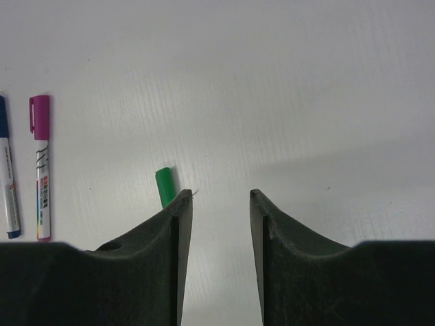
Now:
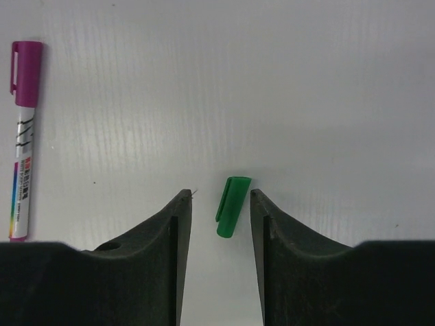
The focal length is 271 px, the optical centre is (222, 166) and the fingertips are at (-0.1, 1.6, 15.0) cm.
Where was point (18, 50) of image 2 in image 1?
[34, 103]
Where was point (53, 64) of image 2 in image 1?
[58, 109]
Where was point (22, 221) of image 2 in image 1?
[45, 224]
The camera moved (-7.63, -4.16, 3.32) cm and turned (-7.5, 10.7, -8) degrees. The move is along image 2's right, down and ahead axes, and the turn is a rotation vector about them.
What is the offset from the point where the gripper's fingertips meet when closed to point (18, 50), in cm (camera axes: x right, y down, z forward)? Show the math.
Match in image 1: (34, 103)
Lens distortion: small
Without the rotation = (34, 103) rotated by (7.5, -10.7, 8) degrees = (-50, 13)
Parallax in x = -50 − 18 = -68 px
Pixels from centre = -50 − 222 = -272 px
Depth = (focal length × move right − pixels from centre × move ahead) / parallax = (271 × (-7.63) − (-272) × 3.32) / (-68) = (-2067.73 − (-903.04)) / (-68) = -1164.69 / (-68) = 17.1 cm
Right of the camera ≈ -13.1 cm
Down from the camera ≈ -7.5 cm
From the fingertips = (right, down, depth) − fingertips = (-13.1, -7.5, 17.1) − (-0.1, 1.6, 15.0) = (-13.0, -9.1, 2.1) cm
If I closed now, would that point be between the fingertips? no
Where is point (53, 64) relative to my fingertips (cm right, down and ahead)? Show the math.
Match in image 1: (58, 109)
Lens distortion: small
Without the rotation = (58, 109) rotated by (7.5, -10.7, 8) degrees = (-17, 28)
Parallax in x = -17 − 53 = -70 px
Pixels from centre = -17 − 222 = -239 px
Depth = (focal length × move right − pixels from centre × move ahead) / parallax = (271 × (-7.63) − (-239) × 3.32) / (-70) = (-2067.73 − (-793.48)) / (-70) = -1274.25 / (-70) = 18.2 cm
Right of the camera ≈ -11.6 cm
Down from the camera ≈ -7.0 cm
From the fingertips = (right, down, depth) − fingertips = (-11.6, -7.0, 18.2) − (-0.1, 1.6, 15.0) = (-11.5, -8.6, 3.2) cm
If I closed now, would that point be between the fingertips? no
